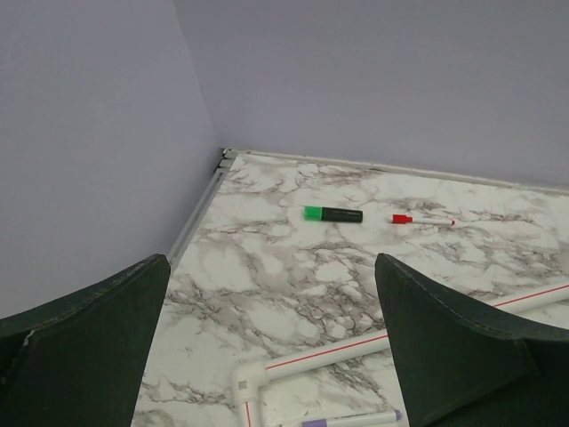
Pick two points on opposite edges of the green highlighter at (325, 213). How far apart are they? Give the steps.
Real size ≈ 10.3 cm
Opposite edges: (304, 212), (362, 216)
Size in pixels = √((362 − 304)² + (216 − 212)²) = 58 px
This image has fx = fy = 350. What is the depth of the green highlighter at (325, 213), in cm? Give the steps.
Distance = focal length × real size / size in pixels = 350 × 10.3 / 58 = 62.2 cm
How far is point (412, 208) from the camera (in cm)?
63.2
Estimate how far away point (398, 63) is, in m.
0.55
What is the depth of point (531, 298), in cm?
48.9
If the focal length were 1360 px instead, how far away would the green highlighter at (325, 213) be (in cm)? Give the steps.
Distance = focal length × real size / size in pixels = 1360 × 10.3 / 58 = 241.5 cm
